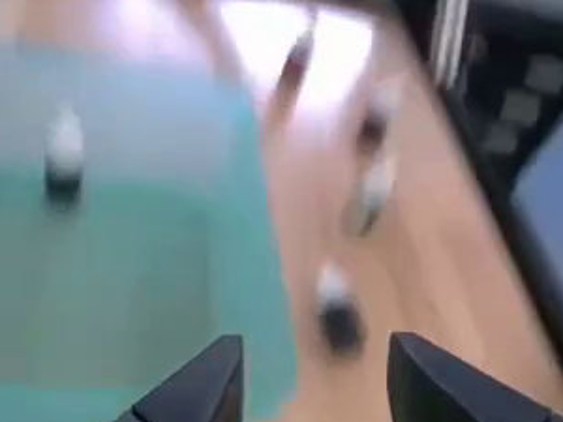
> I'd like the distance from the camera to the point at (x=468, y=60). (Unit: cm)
66.9
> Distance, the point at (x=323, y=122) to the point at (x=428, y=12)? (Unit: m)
0.216
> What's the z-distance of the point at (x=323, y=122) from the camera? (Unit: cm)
45.9
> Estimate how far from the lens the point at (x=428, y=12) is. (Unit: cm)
60.0
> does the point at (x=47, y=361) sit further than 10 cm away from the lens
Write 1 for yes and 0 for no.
1
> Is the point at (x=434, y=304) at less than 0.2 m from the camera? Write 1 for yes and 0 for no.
0
